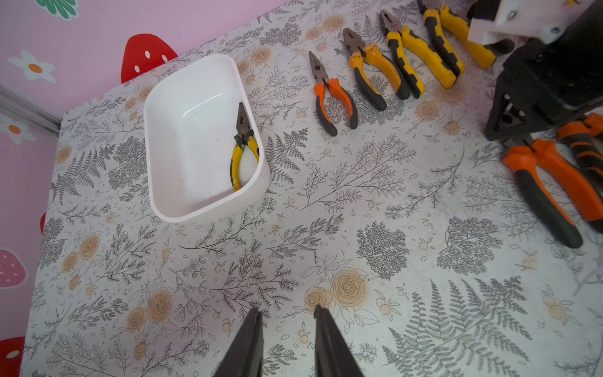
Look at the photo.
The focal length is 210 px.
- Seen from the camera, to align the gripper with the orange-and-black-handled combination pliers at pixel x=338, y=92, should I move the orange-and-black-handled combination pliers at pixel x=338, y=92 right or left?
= left
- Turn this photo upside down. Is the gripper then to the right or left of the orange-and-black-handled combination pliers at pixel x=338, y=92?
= right
